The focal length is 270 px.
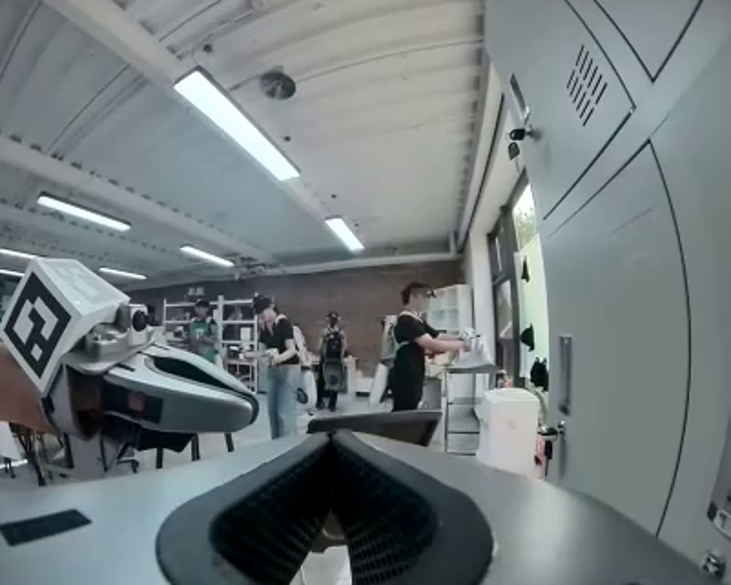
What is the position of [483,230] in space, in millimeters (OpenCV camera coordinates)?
(1667, -863, 3726)

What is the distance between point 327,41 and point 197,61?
831 mm

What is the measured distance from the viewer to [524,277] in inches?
101.91

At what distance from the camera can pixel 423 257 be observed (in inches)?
177.71

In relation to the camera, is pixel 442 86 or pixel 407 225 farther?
pixel 407 225

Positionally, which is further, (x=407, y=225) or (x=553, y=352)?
(x=407, y=225)

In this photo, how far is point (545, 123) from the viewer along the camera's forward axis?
33.0 centimetres

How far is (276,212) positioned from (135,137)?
6.358 ft

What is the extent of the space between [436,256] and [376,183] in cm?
192.5

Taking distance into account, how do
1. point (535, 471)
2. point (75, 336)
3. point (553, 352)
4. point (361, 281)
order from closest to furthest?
point (75, 336) → point (553, 352) → point (535, 471) → point (361, 281)

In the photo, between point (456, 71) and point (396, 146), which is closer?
point (456, 71)

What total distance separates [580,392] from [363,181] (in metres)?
3.003

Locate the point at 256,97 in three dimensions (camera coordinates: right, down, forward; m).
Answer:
(-0.756, -1.428, 1.655)

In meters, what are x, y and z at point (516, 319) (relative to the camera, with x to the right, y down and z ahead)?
(1.579, 0.278, 2.726)

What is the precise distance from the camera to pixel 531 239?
2.385m

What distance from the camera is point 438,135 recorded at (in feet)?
7.352

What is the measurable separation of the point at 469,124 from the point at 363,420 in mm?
2384

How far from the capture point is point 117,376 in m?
0.124

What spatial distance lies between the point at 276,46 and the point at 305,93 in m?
0.431

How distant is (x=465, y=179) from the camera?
295.7cm

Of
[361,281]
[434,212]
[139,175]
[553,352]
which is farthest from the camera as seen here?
[361,281]

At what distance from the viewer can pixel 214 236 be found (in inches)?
150.12

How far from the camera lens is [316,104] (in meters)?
1.814
